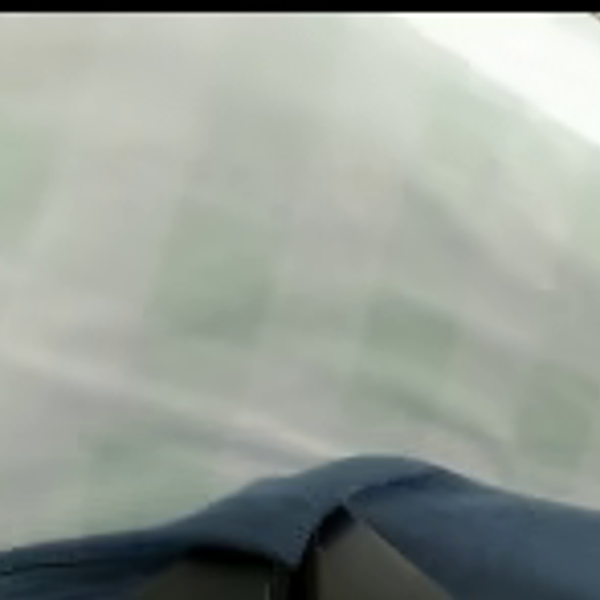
Of the surface at (255,467) and the surface at (589,508), the lower depth value goes to the surface at (255,467).
From where the picture was taken, the surface at (414,95) is about 350 millimetres away.
From the look of it, the surface at (287,426) is 321 millimetres from the camera.
The straight-line distance between the surface at (414,95) and the surface at (589,508) is 177 millimetres.
From the look of it, the surface at (197,385) is 305 millimetres from the camera.
Along the camera's viewing axis, the surface at (38,206) is 283 millimetres out.
The surface at (500,202) has a depth from the camera of 368 millimetres.
